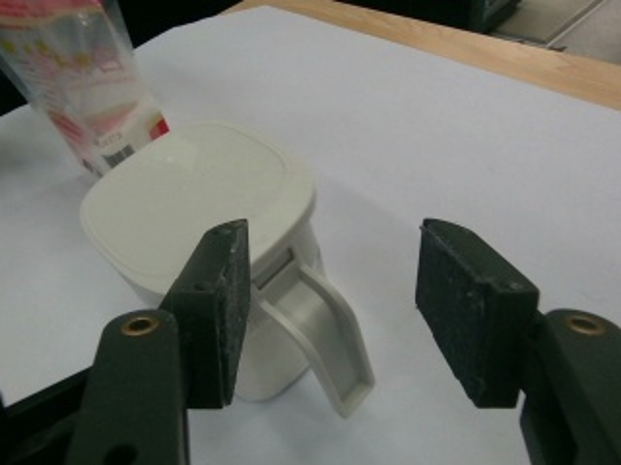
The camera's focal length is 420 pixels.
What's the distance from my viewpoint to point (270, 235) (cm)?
13.0 cm.
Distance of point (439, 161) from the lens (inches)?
12.0 in.
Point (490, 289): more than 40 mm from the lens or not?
Yep.
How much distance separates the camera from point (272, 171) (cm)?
14.9 cm.
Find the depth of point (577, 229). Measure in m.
0.245 m.
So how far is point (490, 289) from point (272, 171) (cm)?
9.2 cm.
